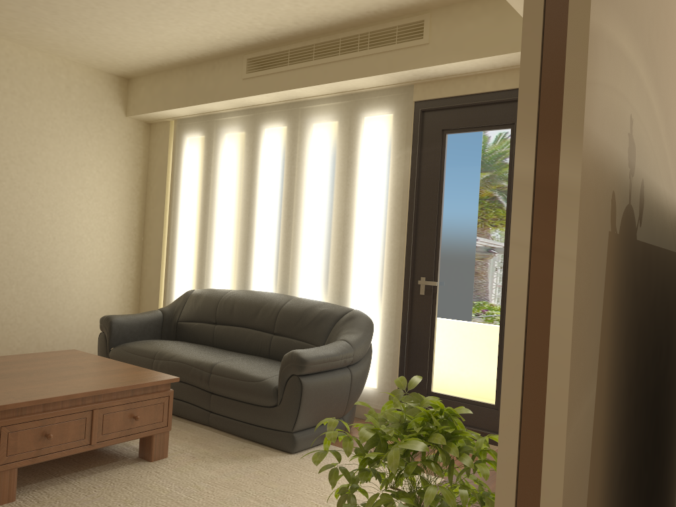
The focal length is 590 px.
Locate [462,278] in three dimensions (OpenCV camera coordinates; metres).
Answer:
(0.89, 0.18, 4.20)

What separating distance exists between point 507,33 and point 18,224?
4.47 meters

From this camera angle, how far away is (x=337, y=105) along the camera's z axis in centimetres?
485

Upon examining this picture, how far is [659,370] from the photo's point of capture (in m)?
1.67

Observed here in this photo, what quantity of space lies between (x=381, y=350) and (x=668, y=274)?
2916 millimetres

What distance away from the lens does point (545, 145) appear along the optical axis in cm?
97

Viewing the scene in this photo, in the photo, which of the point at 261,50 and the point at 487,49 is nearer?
the point at 487,49

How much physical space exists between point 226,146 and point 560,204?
4999 millimetres

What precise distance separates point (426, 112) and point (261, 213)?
5.87 feet

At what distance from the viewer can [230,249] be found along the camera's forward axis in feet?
18.2

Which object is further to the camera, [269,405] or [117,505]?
[269,405]

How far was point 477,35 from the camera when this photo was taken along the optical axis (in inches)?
151

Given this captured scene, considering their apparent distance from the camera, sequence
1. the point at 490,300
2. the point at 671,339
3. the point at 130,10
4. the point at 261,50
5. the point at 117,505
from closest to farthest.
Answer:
the point at 671,339 < the point at 117,505 < the point at 490,300 < the point at 130,10 < the point at 261,50

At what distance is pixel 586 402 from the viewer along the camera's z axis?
3.36ft

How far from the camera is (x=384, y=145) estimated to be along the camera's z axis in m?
4.56

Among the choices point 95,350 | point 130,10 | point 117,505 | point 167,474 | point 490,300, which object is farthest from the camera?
point 95,350

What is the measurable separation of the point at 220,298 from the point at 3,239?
80.9 inches

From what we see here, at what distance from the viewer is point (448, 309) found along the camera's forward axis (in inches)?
167

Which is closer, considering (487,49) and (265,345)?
(487,49)

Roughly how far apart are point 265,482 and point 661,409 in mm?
2140

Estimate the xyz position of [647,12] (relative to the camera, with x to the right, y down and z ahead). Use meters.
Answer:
(0.69, -0.54, 1.31)

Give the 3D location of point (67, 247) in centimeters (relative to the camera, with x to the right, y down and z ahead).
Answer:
(-265, -5, 574)

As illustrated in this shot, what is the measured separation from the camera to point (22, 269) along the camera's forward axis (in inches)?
213
